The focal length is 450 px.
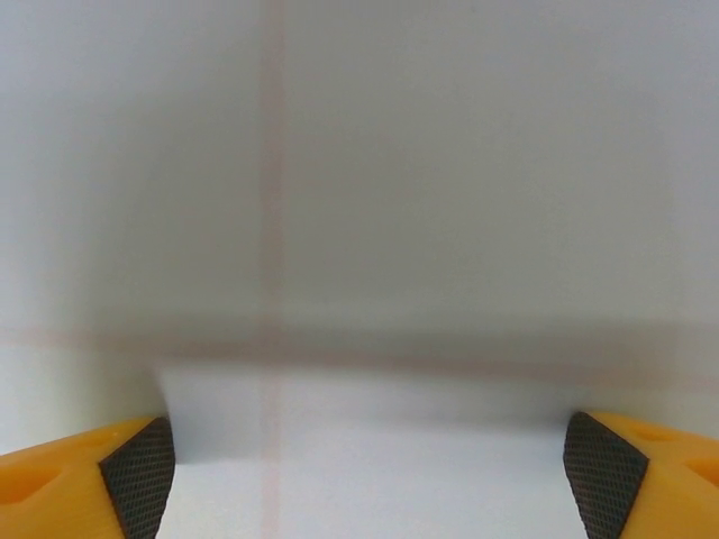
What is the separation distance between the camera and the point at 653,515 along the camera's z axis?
2.60 inches

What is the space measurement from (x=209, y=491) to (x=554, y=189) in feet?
0.31

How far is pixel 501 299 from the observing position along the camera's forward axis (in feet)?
0.27

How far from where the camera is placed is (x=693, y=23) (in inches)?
2.69

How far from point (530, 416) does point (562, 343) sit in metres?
0.02

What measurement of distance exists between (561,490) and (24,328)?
0.383 feet

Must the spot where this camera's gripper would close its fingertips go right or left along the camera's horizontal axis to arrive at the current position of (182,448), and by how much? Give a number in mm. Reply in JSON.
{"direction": "left", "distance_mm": 40}

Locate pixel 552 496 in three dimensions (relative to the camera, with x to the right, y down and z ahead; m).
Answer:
(0.043, 0.049, 0.097)

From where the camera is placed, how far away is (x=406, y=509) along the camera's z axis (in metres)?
0.10

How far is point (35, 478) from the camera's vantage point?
71mm

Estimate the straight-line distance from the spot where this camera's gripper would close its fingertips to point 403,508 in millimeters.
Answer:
20

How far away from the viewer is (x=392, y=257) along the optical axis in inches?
3.18

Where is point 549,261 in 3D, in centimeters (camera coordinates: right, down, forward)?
(3.5, -0.2, 8.0)

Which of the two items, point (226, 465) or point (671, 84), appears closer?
point (671, 84)

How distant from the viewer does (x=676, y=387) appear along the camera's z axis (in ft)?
0.29

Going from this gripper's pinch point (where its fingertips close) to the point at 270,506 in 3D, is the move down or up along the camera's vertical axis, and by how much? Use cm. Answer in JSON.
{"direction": "down", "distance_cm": 1.8}

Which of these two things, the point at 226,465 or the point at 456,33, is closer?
the point at 456,33

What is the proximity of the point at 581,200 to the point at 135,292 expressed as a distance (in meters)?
0.08

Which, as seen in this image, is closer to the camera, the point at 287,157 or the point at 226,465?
the point at 287,157

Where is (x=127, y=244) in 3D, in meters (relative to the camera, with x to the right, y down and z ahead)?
(-0.043, -0.006, 0.081)

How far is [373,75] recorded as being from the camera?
72 millimetres

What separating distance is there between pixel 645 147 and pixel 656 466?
0.05 metres

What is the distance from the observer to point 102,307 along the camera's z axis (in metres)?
0.09

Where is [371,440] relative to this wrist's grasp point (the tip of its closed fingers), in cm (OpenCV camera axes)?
(0.0, 0.1, 0.0)

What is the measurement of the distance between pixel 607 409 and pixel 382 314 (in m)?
0.05
